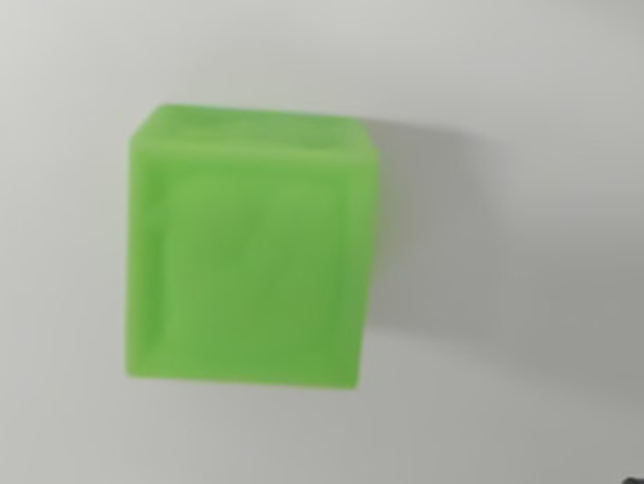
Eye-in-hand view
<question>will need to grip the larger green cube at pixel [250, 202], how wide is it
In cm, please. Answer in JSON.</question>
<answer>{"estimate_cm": 5.2}</answer>
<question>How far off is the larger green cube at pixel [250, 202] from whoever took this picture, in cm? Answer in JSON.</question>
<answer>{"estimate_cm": 19.0}</answer>
